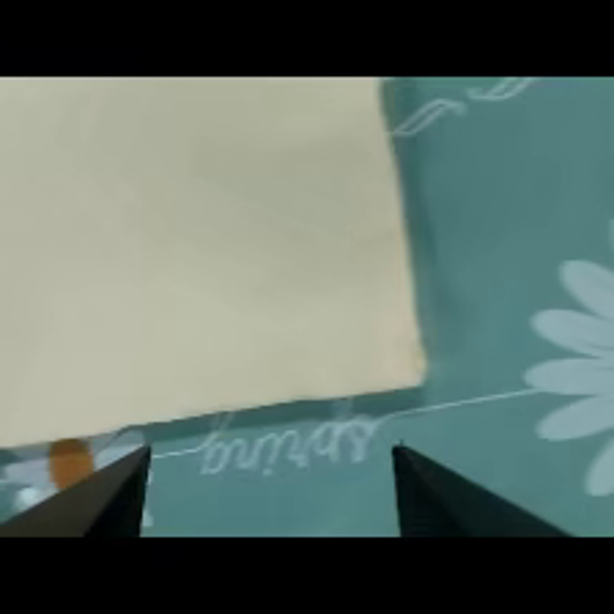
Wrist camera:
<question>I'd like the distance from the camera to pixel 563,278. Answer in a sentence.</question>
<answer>Looking through the camera, pixel 563,278 is about 0.229 meters away.</answer>
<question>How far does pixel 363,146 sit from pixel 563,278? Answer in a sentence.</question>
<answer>Between pixel 563,278 and pixel 363,146, the distance is 0.094 meters.</answer>
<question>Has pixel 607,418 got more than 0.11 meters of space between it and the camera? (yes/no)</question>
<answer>Yes.</answer>
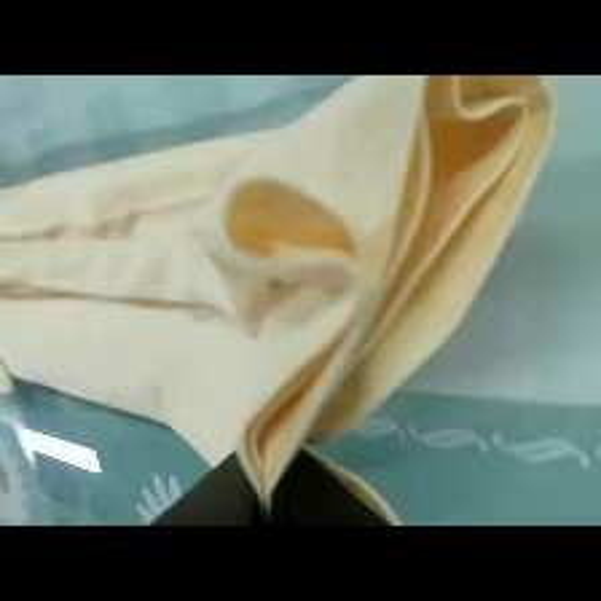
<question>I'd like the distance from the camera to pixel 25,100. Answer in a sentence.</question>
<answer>Looking through the camera, pixel 25,100 is about 0.376 meters away.</answer>
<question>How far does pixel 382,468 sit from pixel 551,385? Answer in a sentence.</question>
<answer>Between pixel 551,385 and pixel 382,468, the distance is 0.085 meters.</answer>
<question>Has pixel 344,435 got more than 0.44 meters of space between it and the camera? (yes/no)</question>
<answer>No.</answer>
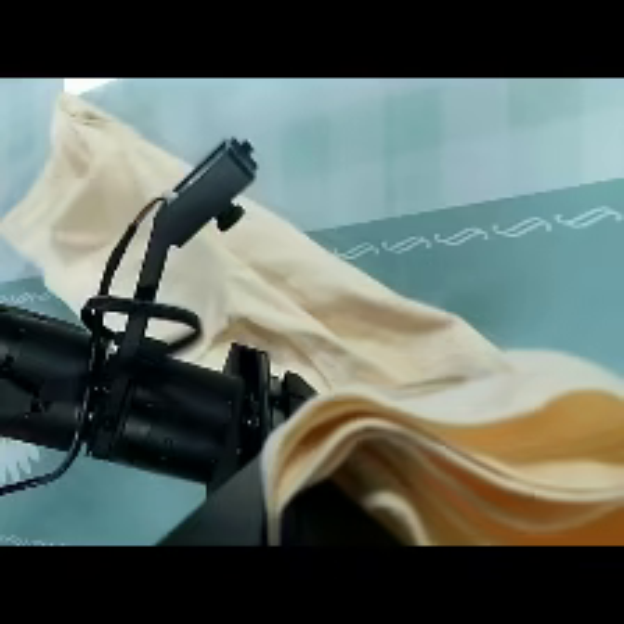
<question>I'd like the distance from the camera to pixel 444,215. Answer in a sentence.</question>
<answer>Looking through the camera, pixel 444,215 is about 0.392 meters away.</answer>
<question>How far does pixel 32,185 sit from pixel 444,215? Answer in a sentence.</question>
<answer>Between pixel 444,215 and pixel 32,185, the distance is 0.395 meters.</answer>
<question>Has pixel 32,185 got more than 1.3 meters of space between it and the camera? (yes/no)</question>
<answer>No.</answer>
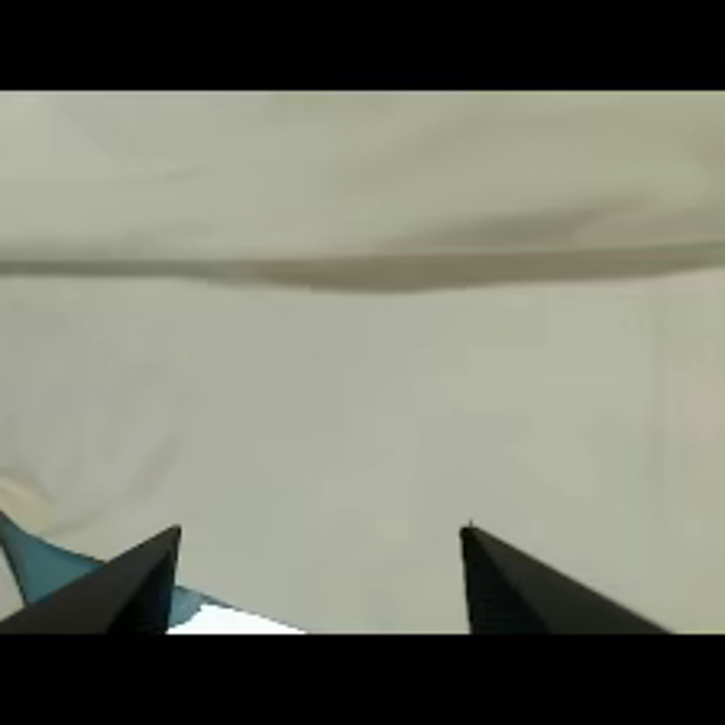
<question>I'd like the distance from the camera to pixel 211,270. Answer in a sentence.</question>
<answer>Looking through the camera, pixel 211,270 is about 0.317 meters away.</answer>
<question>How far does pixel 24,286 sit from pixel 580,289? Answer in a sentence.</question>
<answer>Between pixel 580,289 and pixel 24,286, the distance is 0.287 meters.</answer>
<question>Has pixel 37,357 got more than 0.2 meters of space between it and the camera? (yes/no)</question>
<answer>Yes.</answer>
